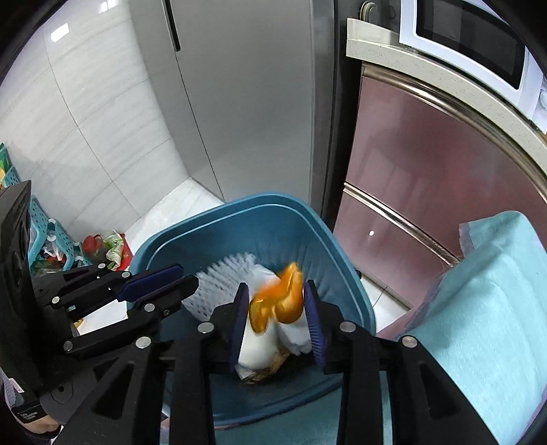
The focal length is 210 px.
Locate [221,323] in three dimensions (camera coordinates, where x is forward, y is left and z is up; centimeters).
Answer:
(8.4, 2.3, -3.8)

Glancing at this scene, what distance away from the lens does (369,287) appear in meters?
0.809

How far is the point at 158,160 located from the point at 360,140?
1130mm

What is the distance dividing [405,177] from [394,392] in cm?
48.7

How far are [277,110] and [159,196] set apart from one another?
109.5 centimetres

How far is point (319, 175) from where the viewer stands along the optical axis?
0.589 metres

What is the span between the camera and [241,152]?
70.1 centimetres

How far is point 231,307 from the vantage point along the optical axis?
3.77 inches

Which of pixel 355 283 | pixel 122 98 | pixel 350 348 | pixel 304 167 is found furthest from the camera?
pixel 122 98

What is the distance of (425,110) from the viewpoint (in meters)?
0.266

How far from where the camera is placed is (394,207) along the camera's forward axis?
1.631 ft

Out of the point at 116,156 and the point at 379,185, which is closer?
the point at 379,185

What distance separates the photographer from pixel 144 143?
93.1cm

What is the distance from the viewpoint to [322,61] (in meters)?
0.321

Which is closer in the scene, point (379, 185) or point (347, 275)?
point (347, 275)

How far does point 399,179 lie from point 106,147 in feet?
4.134

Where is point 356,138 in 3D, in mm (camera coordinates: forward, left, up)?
(445, -200, 239)
